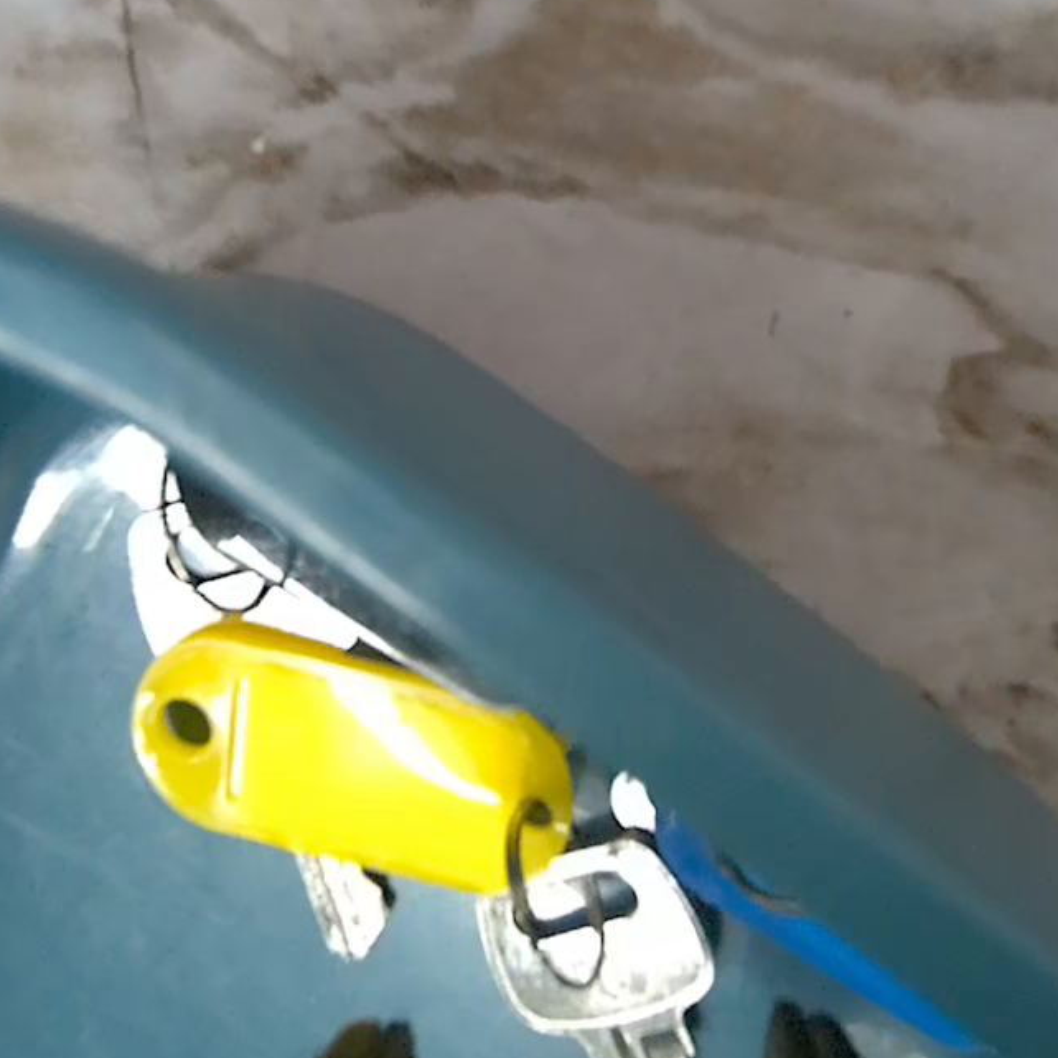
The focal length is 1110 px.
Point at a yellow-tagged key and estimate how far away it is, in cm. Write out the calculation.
Pixel: (304, 749)
Endpoints: (137, 702), (571, 815)
Apparent span = sqrt((571 - 137)^2 + (815 - 702)^2) = 448 px
Real span ≈ 4.8 cm
Distance from the camera = focal length * real span / apparent span = 1110 * 4.8 / 448 = 11.9 cm
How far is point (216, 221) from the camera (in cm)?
11.5
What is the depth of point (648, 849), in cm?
11.7
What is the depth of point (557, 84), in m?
0.108
